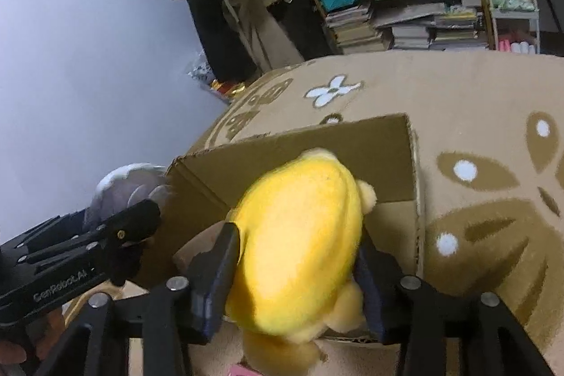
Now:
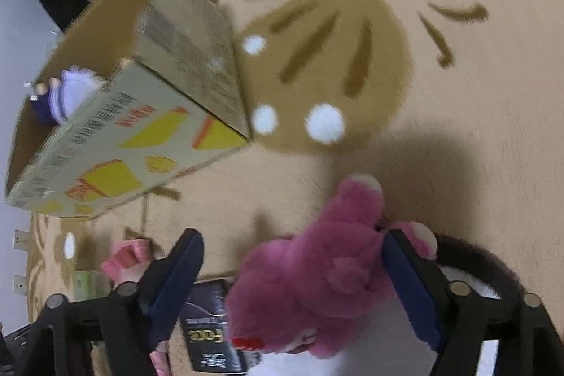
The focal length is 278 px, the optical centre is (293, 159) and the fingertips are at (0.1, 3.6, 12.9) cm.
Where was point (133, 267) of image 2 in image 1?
out of view
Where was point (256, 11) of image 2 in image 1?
[453, 198]
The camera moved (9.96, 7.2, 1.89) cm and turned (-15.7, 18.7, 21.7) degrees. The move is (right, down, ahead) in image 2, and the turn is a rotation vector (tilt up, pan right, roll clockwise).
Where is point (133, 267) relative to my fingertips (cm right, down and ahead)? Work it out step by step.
In image 1: out of view, so can't triangulate
Estimated depth: about 17.7 cm
Right of the camera: about -12.4 cm
Down from the camera: about 8.4 cm
From the fingertips = (right, down, depth) - fingertips = (-12.4, 8.4, 17.7) - (0.1, 3.6, 12.9) = (-12.5, 4.8, 4.8) cm
Between the fingers? no
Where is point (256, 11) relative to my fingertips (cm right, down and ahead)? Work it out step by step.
In image 1: (453, 198)
Lens distortion: too large to triangulate
Estimated depth: about 24.3 cm
Right of the camera: about -3.6 cm
Down from the camera: about -14.5 cm
From the fingertips = (right, down, depth) - fingertips = (-3.6, -14.5, 24.3) - (0.1, 3.6, 12.9) = (-3.7, -18.1, 11.4) cm
Between the fingers? no
